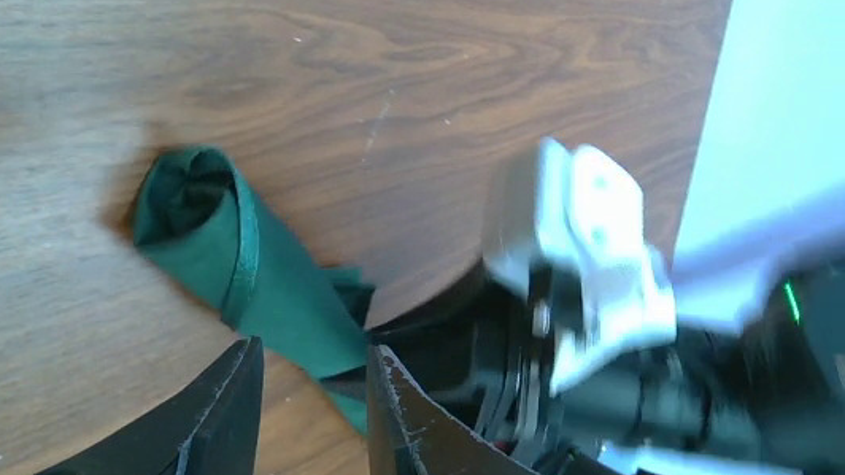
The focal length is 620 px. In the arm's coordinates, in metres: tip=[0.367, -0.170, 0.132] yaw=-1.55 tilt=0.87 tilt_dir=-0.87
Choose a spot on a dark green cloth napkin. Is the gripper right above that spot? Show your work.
Dark green cloth napkin: at (204, 227)
Going straight down, the gripper lands at: (104, 236)
Gap right in the picture ≈ 0.027 m
Gap up in the picture ≈ 0.004 m
Picture right, in the arm's axes = (cos(yaw), sin(yaw)) = (cos(-1.55), sin(-1.55)) = (0.021, -1.000)
Picture up, in the arm's axes = (-sin(yaw), cos(yaw)) = (1.000, 0.021)
Move = gap right × picture right + gap up × picture up = 0.027 × (0.021, -1.000) + 0.004 × (1.000, 0.021) = (0.005, -0.027) m
New position = tip + move = (0.367, -0.170) + (0.005, -0.027) = (0.372, -0.197) m
Length of the move = √(0.005² + (-0.027)²) = 0.027 m
Lined up (within 0.02 m)? 0.027 ≥ 0.02, so no
